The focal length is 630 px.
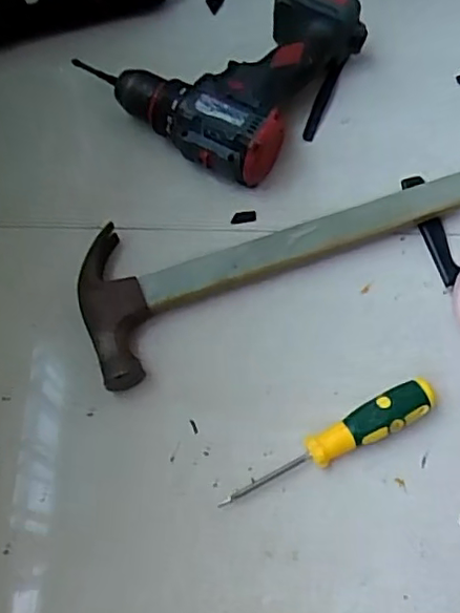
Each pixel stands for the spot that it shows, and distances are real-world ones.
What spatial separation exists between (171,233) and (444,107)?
0.283 meters

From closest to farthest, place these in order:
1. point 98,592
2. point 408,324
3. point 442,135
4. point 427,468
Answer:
point 98,592 → point 427,468 → point 408,324 → point 442,135

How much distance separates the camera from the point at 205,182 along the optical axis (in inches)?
21.72

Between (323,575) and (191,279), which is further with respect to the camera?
(191,279)

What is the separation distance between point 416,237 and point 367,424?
175mm

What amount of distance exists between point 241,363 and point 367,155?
0.222 m

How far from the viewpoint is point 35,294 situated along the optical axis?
0.482 metres

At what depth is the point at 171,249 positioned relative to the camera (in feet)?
1.693

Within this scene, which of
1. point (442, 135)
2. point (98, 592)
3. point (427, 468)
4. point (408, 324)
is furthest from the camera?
point (442, 135)

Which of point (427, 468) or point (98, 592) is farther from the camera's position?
point (427, 468)

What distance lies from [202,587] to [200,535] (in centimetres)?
3.3

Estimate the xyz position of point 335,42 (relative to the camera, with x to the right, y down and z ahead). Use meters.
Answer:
(0.090, -0.224, 0.539)

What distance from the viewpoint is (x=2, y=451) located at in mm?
446

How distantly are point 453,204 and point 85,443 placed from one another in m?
0.344

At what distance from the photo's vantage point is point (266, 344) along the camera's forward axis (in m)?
0.486

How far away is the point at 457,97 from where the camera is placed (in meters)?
0.589

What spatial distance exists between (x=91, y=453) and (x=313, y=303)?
0.669ft

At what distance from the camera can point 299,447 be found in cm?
44.9

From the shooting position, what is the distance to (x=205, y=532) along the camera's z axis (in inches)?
16.73

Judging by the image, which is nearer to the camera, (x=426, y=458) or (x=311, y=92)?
(x=426, y=458)

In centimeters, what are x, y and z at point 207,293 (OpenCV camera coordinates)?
(-1.7, -1.0, 48.0)

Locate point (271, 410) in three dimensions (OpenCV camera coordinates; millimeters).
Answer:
(31, 78, 464)

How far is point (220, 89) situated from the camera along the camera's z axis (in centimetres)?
51.5
